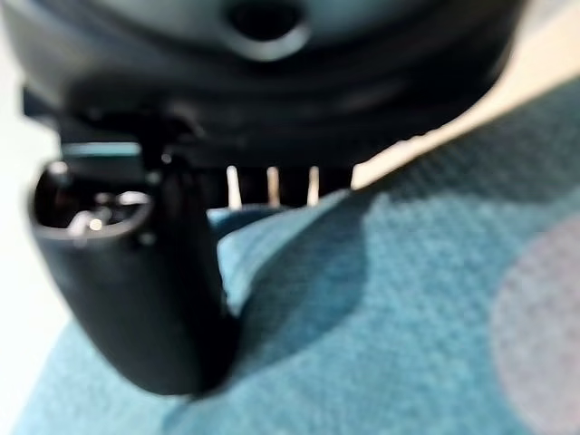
Question: Give me the range from the camera to the spot at pixel 182,192. (Unit: inches) Round it.
Answer: 3 inches.

Question: Along the viewing direction, how far away is the spot at pixel 428,290 (inches)? Round it.
Answer: 4 inches.

Question: How far is the spot at pixel 182,192 to the spot at pixel 53,198 (inches)? Round it.
Answer: 1 inch.

